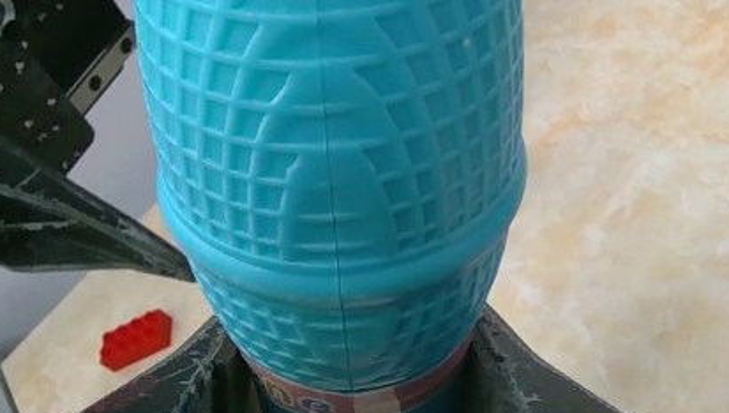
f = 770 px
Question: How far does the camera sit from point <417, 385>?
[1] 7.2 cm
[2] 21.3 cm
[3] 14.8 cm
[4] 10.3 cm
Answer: [4] 10.3 cm

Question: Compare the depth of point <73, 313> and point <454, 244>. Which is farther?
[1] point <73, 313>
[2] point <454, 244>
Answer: [1] point <73, 313>

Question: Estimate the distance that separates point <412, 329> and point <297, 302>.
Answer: 1.5 cm.

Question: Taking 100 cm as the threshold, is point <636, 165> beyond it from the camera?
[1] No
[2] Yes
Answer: [1] No

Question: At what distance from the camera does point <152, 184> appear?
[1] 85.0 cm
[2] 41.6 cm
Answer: [1] 85.0 cm

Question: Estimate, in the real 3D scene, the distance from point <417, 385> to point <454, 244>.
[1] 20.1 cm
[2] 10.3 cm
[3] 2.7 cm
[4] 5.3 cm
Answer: [3] 2.7 cm

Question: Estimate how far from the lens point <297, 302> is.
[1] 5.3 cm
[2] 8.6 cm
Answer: [2] 8.6 cm

